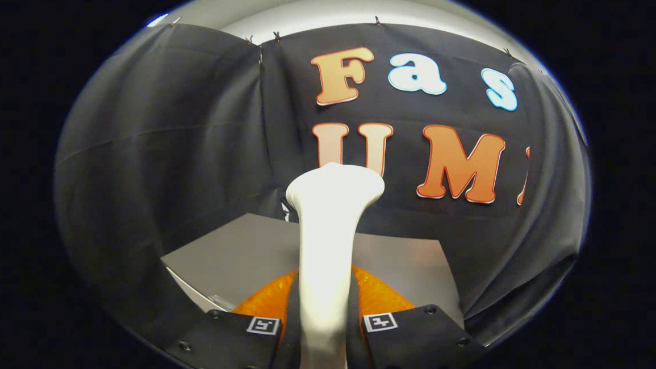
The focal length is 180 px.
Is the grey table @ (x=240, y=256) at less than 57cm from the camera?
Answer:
yes
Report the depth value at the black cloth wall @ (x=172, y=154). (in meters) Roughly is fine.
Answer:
0.45
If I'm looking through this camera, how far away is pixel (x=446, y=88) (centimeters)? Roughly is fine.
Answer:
53
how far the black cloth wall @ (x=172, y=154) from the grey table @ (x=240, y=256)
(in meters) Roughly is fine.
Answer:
0.50
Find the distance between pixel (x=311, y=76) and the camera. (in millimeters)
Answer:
746
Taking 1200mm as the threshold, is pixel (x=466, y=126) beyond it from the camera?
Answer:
no
